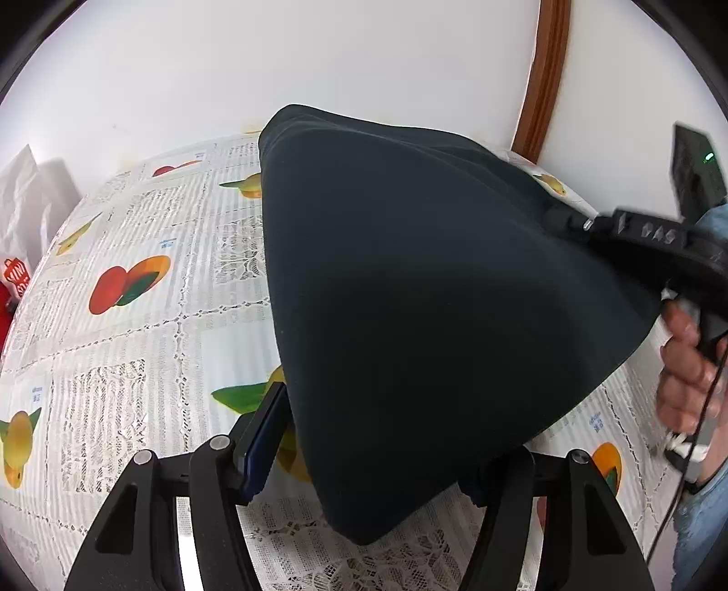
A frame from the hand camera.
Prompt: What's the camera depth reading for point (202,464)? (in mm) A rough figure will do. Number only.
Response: 62

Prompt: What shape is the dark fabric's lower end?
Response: It narrows to a blunt, rounded point.

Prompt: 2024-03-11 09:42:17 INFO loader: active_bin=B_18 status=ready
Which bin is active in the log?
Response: B_18

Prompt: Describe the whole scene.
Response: A large piece of dark fabric is stretched up over a table covered with a white, fruit-patterned cloth. Black gripper jaws show at the bottom edge, and a hand holding another black device is at the right. Behind the table are a white wall and a strip of brown wood, with part of a plastic bag at the left.

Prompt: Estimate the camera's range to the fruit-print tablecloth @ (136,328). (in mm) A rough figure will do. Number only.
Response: 137

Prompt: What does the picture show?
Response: Dark cloth is being held stretched above a patterned table by black gripping devices, one of them in a person's hand.

